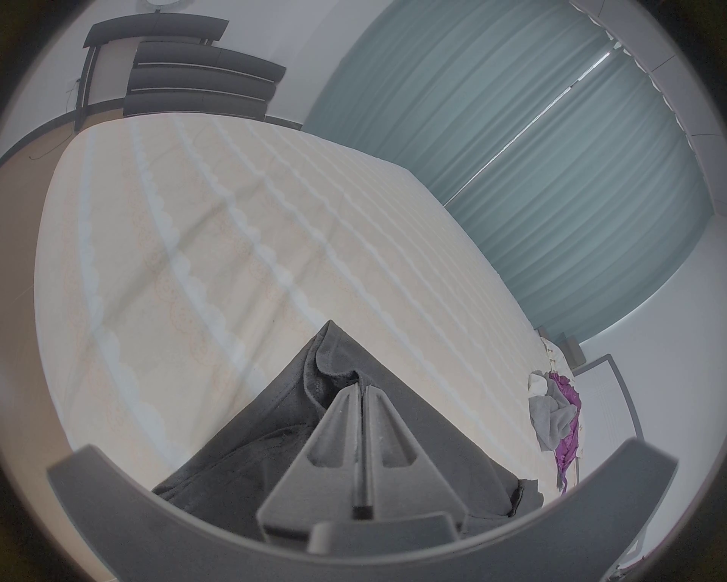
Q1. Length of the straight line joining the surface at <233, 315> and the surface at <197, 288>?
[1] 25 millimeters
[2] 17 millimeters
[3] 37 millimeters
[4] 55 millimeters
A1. [3] 37 millimeters

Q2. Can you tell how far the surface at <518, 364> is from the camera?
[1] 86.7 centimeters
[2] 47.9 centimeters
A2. [2] 47.9 centimeters

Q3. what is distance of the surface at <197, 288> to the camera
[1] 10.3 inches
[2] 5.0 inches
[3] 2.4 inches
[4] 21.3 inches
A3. [2] 5.0 inches

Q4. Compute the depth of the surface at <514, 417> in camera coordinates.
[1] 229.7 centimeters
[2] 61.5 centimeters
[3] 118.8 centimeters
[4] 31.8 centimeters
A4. [4] 31.8 centimeters

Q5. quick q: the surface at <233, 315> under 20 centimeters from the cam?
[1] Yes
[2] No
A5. [1] Yes

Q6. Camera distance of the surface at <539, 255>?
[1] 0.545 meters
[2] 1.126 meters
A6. [2] 1.126 meters

